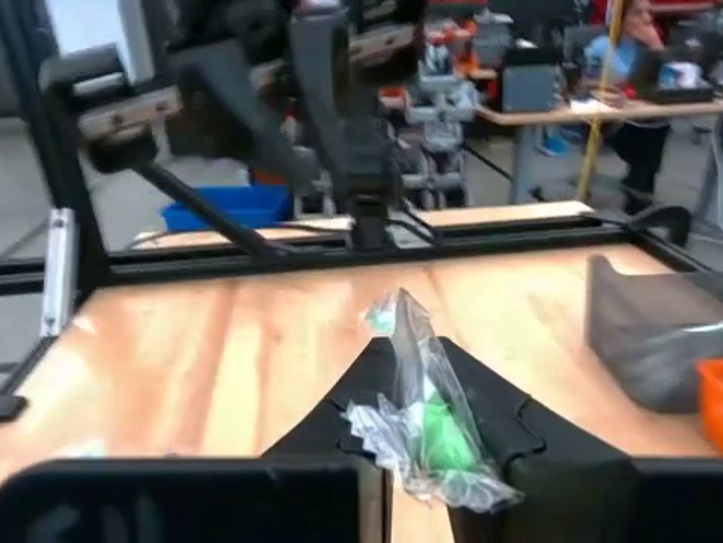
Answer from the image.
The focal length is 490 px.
1. Okay, how far behind the spot at (535, 409) does the spot at (222, 125) sit?
I'd say 15.0 cm.
2. camera to the spot at (21, 199) distance pls
Around 361.9 cm.
3. Would you say the spot at (61, 273) or the spot at (689, 128) is farther from the camera?
Farther: the spot at (689, 128)
4. Nearer to camera: the spot at (652, 53), or the spot at (235, 515)?
The closer one is the spot at (235, 515).
5. Roughly how far is the spot at (652, 53) from the spot at (235, 515) in the actual scene?
It comes to 308.4 cm.
